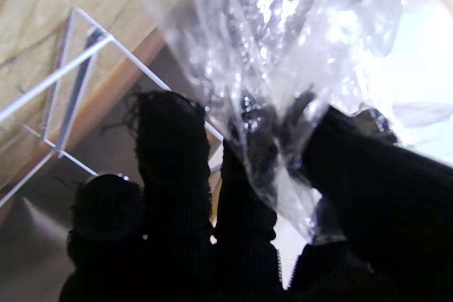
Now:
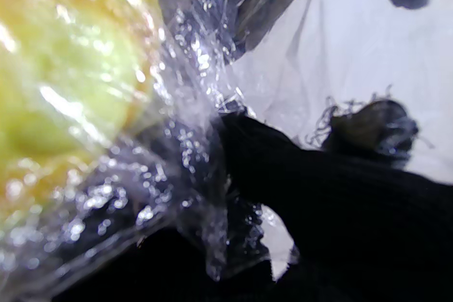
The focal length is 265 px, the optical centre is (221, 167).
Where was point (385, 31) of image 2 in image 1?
[452, 116]
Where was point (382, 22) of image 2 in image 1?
[452, 106]
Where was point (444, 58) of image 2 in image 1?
out of view
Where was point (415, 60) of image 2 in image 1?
out of view
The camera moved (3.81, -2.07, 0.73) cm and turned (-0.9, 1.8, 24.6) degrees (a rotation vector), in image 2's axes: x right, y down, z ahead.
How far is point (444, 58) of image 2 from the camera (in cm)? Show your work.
Match in image 1: out of view, so can't triangulate
Depth: about 72.7 cm
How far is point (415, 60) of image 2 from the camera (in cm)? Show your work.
Match in image 1: out of view, so can't triangulate
Depth: about 69.6 cm
